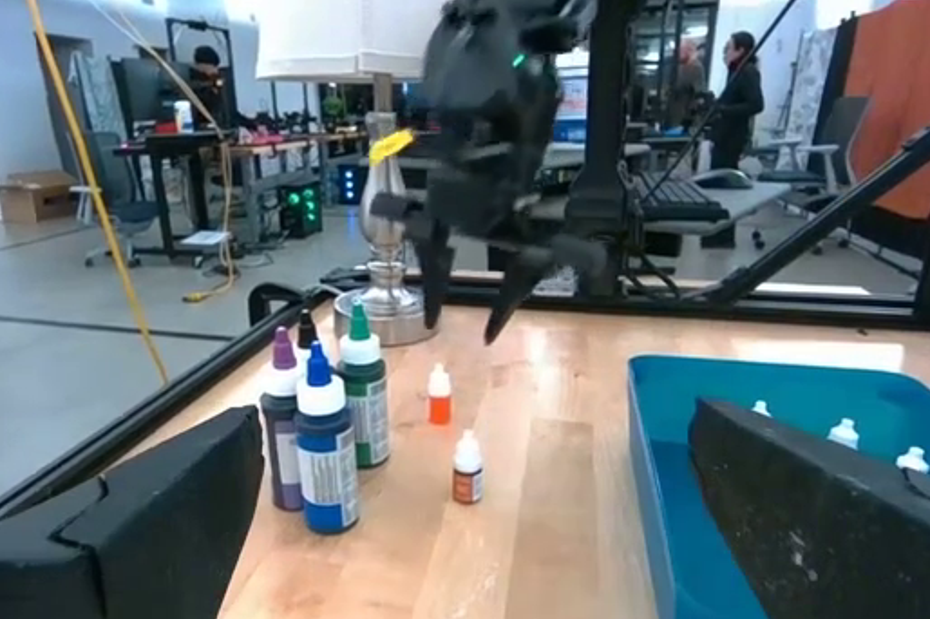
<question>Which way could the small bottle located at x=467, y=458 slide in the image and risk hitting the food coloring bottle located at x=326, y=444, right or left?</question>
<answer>left</answer>
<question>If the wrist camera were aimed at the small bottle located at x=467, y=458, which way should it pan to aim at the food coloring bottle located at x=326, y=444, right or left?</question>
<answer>left</answer>
